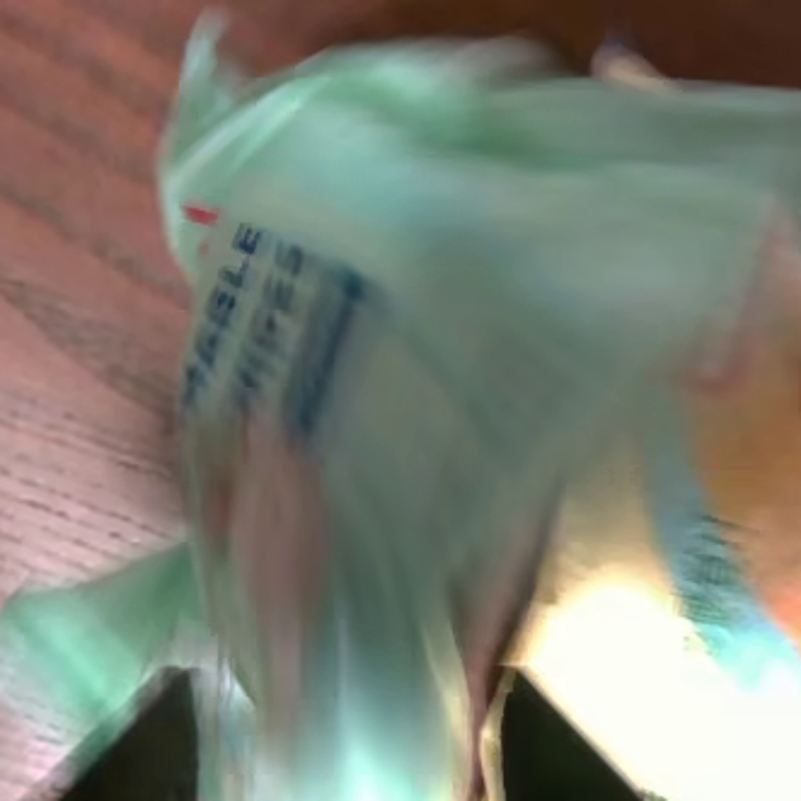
What's the image-vertical offset of the teal packet from the gripper's line in the wrist camera (inches)?

up 1.3 inches

sideways offset the teal packet vs gripper
Report lengths in inches.

right 0.4 inches

After going 2.2 inches forward, am I still short of the teal packet?

no

